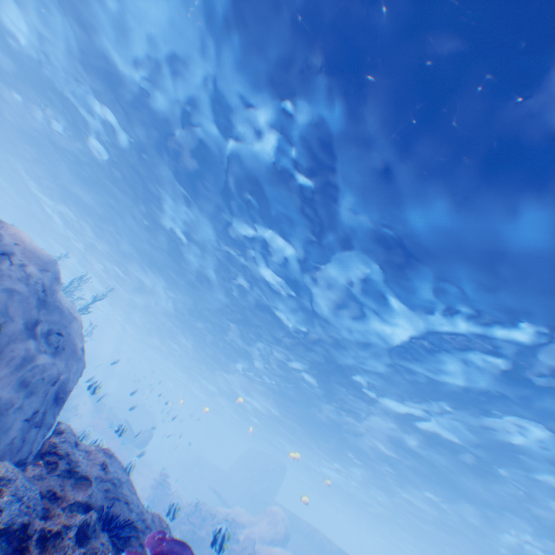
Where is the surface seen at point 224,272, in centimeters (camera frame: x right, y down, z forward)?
(-326, -29, 1698)

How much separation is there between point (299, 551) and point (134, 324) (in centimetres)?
3378

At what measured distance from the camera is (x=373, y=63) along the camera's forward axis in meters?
6.63

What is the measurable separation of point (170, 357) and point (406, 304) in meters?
40.7

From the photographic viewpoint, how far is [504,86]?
572 cm

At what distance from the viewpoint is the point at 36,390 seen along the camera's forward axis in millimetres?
5070

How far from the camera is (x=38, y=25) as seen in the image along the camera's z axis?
11852 mm

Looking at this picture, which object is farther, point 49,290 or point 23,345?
point 49,290

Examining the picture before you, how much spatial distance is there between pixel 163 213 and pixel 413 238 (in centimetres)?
1357

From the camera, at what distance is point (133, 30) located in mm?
9555

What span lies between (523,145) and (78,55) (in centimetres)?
1628

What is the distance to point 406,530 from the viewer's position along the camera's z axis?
3359 centimetres

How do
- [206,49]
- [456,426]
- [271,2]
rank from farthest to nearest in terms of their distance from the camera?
1. [456,426]
2. [206,49]
3. [271,2]

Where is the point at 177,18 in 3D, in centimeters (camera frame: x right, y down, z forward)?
(-305, -789, 846)

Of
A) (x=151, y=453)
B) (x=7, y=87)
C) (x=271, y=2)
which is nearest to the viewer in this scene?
(x=271, y=2)

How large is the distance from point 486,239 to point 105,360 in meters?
57.9

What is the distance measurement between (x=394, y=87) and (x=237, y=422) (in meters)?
52.7

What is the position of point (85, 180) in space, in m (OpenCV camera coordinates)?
(-13.23, -6.66, 19.11)

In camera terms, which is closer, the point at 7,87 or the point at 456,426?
the point at 456,426

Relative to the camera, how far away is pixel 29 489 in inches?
132

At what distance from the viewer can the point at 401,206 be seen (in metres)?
8.48

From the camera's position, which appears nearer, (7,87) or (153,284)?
(7,87)

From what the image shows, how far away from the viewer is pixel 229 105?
9.41 m
